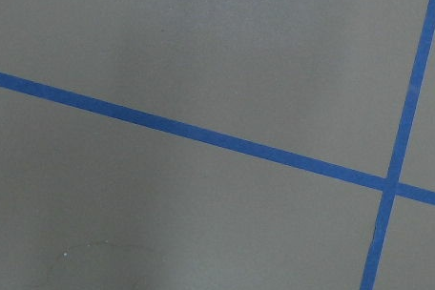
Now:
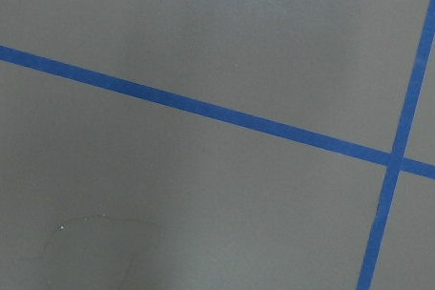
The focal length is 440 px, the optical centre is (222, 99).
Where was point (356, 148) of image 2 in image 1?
[352, 173]
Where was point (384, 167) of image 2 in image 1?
[380, 192]
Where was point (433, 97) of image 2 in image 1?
[427, 122]
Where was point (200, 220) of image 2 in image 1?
[197, 246]
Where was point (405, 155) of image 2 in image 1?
[400, 181]
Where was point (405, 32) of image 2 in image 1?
[399, 58]
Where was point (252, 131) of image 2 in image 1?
[249, 156]
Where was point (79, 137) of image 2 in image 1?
[76, 163]
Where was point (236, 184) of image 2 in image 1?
[233, 210]
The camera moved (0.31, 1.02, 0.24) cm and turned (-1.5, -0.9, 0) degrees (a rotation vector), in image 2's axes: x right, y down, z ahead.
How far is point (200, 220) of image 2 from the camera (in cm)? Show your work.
In image 1: (197, 246)
Lens distortion: small
Without the rotation = (197, 246) rotated by (1.5, 0.9, 0) degrees = (204, 233)
Disparity in y = 233 - 220 = 13 px
Pixels from centre = 233 - 99 = 134 px
Depth = (focal length · move down - pixels from centre · move ahead) / disparity = (440 · 1.02 - 134 · 0.24) / 13 = (448.8 - 32.16) / 13 = 416.64 / 13 = 32.0 cm
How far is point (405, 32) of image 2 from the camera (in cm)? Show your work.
In image 1: (399, 58)
Lens distortion: small
Without the rotation = (399, 58) rotated by (1.5, 0.9, 0) degrees = (408, 46)
Disparity in y = 46 - 32 = 14 px
Pixels from centre = 46 - 99 = -53 px
Depth = (focal length · move down - pixels from centre · move ahead) / disparity = (440 · 1.02 - (-53) · 0.24) / 14 = (448.8 - (-12.72)) / 14 = 461.52 / 14 = 33.0 cm
